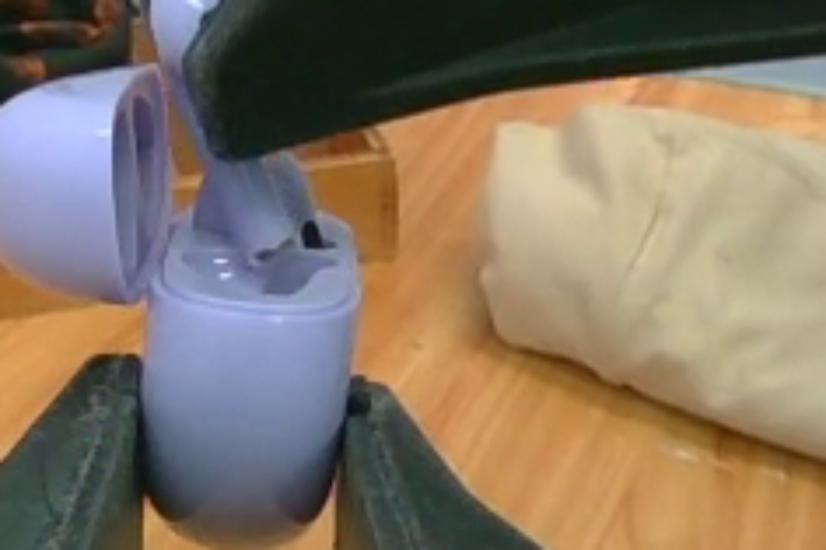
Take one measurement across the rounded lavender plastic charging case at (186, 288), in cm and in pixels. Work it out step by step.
Actual size ≈ 4.8 cm
Edges: (114, 70), (271, 546)
Size in the image = √((271 - 114)² + (546 - 70)²) = 501 px
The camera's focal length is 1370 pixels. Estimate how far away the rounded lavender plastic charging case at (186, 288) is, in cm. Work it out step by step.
Distance from the camera = focal length · actual size / size in the image = 1370 · 4.8 / 501 = 13.1 cm
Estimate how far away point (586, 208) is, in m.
0.49
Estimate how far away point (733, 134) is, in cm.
51.1
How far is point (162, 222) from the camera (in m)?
0.13
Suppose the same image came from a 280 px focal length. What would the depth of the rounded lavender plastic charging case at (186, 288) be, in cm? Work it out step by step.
Distance from the camera = focal length · actual size / size in the image = 280 · 4.8 / 501 = 2.7 cm
